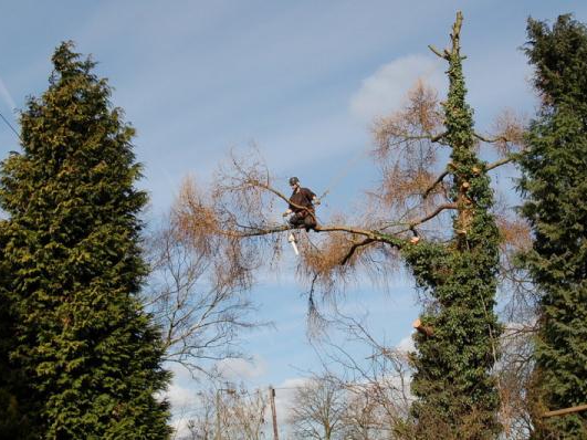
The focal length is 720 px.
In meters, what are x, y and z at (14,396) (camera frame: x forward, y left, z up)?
(7.98, 3.08, -1.95)

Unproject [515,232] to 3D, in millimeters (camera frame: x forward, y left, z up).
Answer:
(14190, -4428, -253)

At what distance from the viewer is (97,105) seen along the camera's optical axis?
10.4 metres

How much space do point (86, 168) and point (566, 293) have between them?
646 centimetres

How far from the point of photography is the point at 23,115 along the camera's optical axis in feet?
33.0

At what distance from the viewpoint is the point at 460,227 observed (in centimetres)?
1198

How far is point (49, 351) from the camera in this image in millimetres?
8723

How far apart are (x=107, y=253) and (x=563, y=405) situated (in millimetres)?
6018

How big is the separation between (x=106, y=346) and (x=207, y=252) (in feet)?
14.7

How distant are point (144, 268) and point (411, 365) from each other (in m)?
4.48

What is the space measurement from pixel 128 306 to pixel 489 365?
18.4 feet

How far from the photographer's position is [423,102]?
14078 millimetres

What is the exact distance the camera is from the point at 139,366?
9.29m

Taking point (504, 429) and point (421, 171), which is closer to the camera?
point (504, 429)

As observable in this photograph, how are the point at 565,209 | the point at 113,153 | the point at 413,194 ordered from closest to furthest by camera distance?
1. the point at 565,209
2. the point at 113,153
3. the point at 413,194

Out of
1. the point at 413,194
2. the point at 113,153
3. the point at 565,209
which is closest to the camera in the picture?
the point at 565,209

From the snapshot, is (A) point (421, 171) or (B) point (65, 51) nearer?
(B) point (65, 51)

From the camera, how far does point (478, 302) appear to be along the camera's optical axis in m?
11.3

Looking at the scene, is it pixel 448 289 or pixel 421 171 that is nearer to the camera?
pixel 448 289

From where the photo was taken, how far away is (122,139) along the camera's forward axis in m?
10.5

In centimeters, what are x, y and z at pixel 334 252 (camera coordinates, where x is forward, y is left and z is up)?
(1356, -78, -62)

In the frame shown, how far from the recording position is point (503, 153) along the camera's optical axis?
14218mm

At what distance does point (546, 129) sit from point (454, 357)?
3859 millimetres
